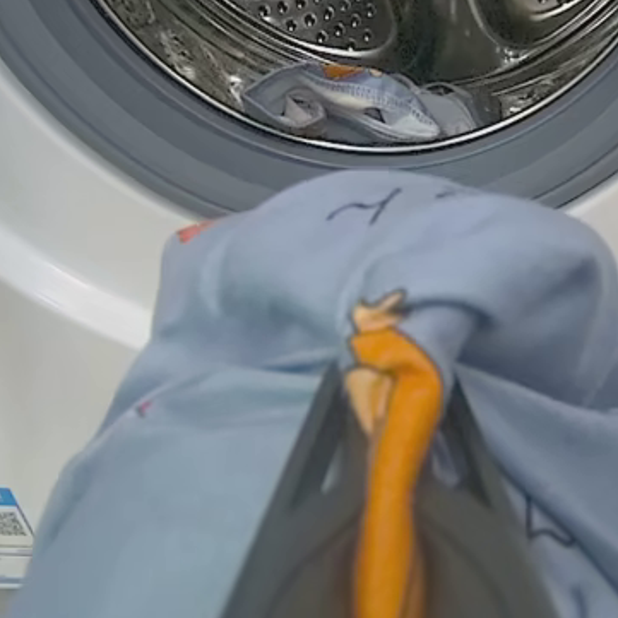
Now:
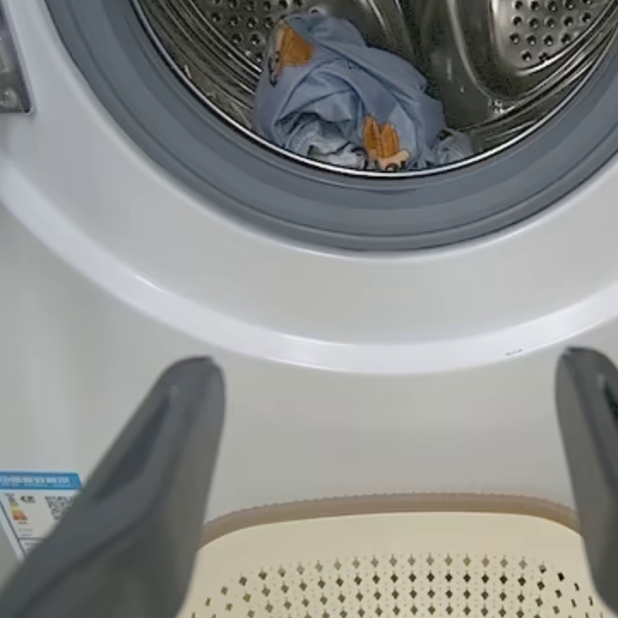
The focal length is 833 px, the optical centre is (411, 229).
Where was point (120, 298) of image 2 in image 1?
[44, 299]
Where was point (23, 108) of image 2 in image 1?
out of view
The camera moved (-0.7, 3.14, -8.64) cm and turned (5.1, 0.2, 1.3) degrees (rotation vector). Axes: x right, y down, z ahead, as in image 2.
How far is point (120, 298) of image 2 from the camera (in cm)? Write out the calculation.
Match in image 1: (44, 299)
Lens distortion: small
With the camera's turn undone = (44, 299) rotated by (-5.1, -0.2, -1.3) degrees = (39, 383)
Shift in y = 383 - 298 = 85 px
Pixels from centre = 383 - 229 = 154 px
Depth = (focal length * move down - pixels from centre * move ahead) / shift = (833 * 3.14 - 154 * (-8.64)) / 85 = (2615.62 - (-1330.56)) / 85 = 3946.18 / 85 = 46.4 cm
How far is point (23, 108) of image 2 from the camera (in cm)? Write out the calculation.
Match in image 1: out of view, so can't triangulate
Depth by eye ≈ 42.0 cm
